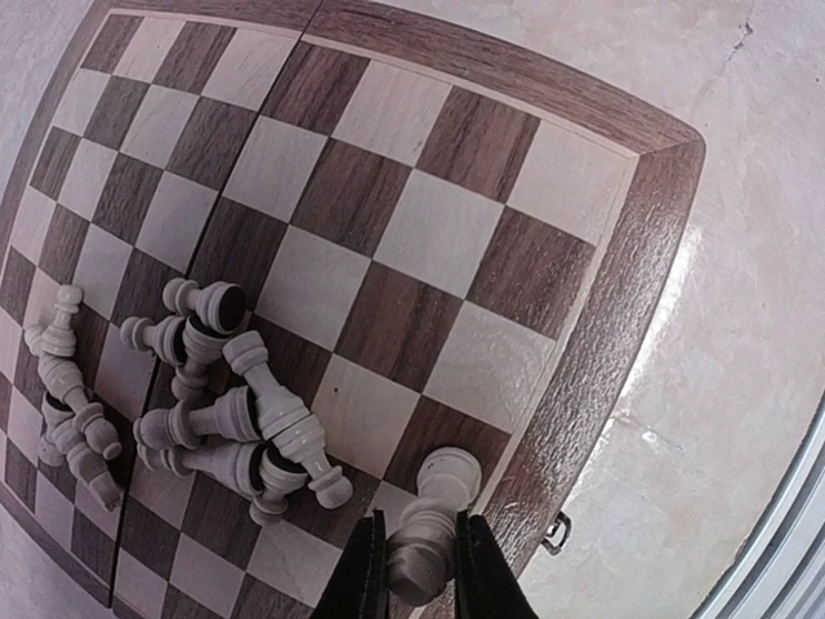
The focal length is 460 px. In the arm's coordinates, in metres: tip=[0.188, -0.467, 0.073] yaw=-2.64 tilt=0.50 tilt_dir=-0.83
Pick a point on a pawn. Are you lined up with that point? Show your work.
Pawn: pixel (219, 303)
Spot straight below the gripper: (419, 536)
Gap right in the picture ≈ -0.060 m
Gap up in the picture ≈ 0.055 m
Picture right, in the arm's axes = (cos(yaw), sin(yaw)) = (cos(-2.64), sin(-2.64)) = (-0.877, -0.481)
Picture up, in the arm's axes = (-sin(yaw), cos(yaw)) = (0.481, -0.877)
Move = gap right × picture right + gap up × picture up = -0.060 × (-0.877, -0.481) + 0.055 × (0.481, -0.877) = (0.079, -0.019) m
Goal = tip + move = (0.188, -0.467) + (0.079, -0.019) = (0.267, -0.486) m
Distance to move = √(0.079² + (-0.019)²) = 0.081 m
Lined up (within 0.02 m)? 0.081 ≥ 0.02, so no
